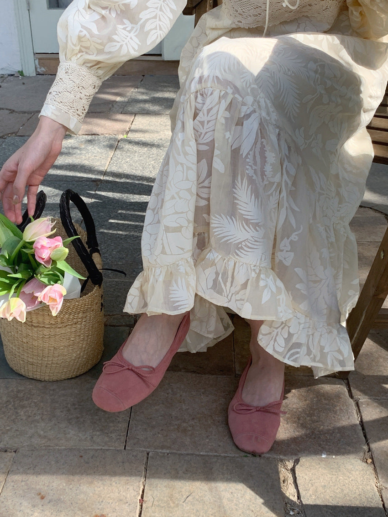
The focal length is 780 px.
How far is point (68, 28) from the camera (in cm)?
111.9
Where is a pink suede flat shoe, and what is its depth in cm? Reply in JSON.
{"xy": [132, 377], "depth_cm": 119.7}
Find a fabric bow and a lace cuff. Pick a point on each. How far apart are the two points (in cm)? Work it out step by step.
Fabric bow: pixel (128, 367), depth ≈ 120.3 cm
Lace cuff: pixel (70, 96), depth ≈ 115.4 cm
Difference in the image plane ≈ 41.5 cm
Depth difference = 120.3 - 115.4 = 4.9 cm
Total distance = √(difference in the image plane² + depth difference²) = √(41.5² + 4.9²) = 41.8 cm
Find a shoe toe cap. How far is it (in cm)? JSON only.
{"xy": [252, 443], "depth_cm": 117.7}
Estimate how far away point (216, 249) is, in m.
1.135
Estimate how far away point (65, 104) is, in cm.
114.9
